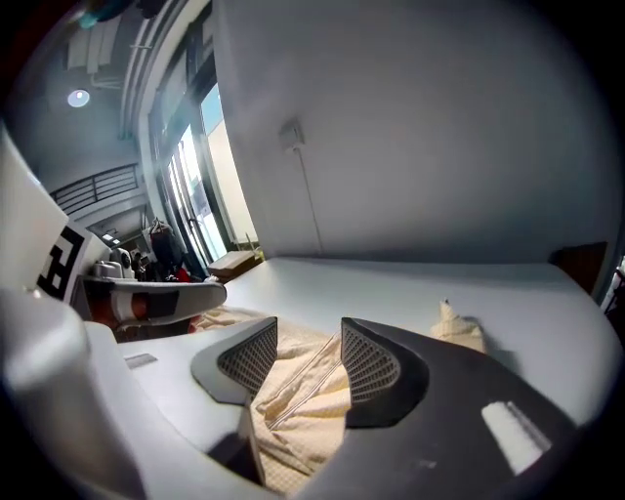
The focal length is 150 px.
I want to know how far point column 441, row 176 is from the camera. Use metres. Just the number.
0.332
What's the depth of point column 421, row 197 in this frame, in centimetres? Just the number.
38.7
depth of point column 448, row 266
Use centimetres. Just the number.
33.1
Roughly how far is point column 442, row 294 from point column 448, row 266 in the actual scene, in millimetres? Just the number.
134
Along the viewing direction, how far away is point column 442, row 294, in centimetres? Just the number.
25.8
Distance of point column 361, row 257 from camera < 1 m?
Yes.
